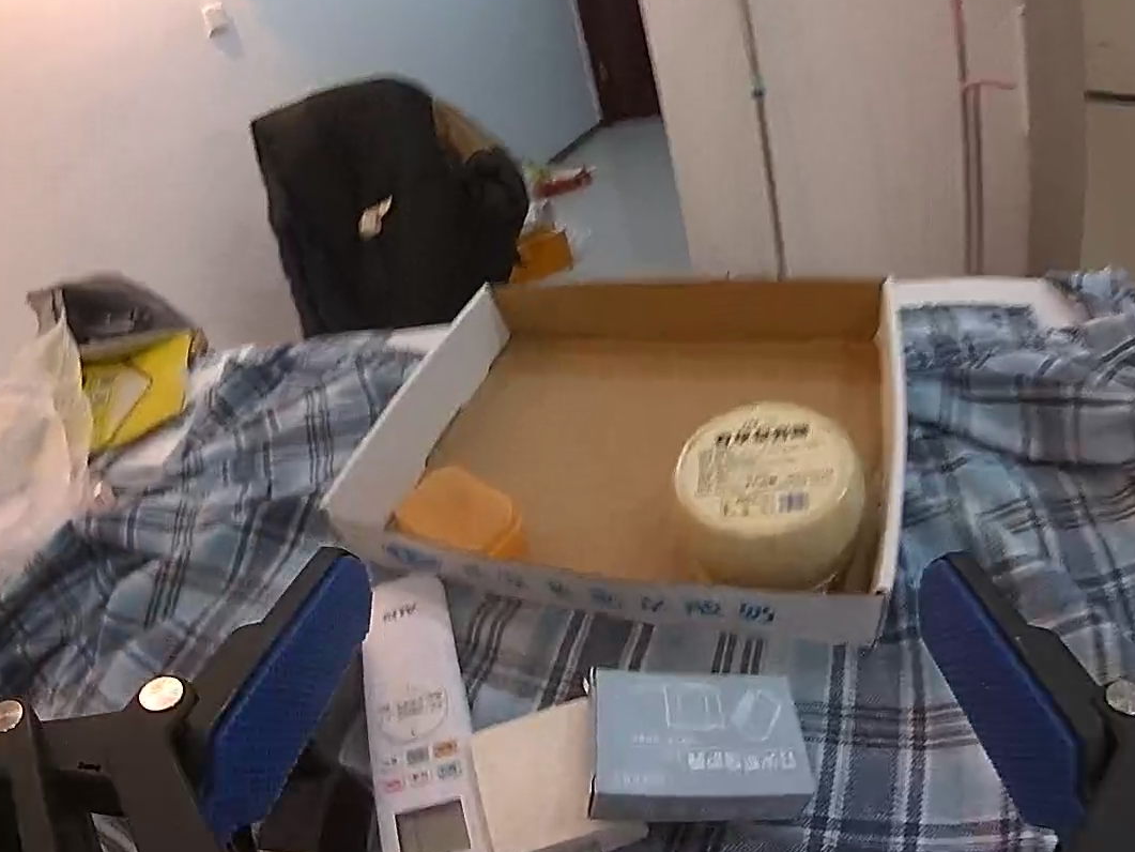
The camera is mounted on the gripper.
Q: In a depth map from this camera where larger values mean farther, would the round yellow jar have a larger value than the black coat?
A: No
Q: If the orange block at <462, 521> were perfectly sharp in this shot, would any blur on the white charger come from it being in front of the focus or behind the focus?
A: In front of the focus
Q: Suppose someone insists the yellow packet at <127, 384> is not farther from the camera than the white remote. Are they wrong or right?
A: Wrong
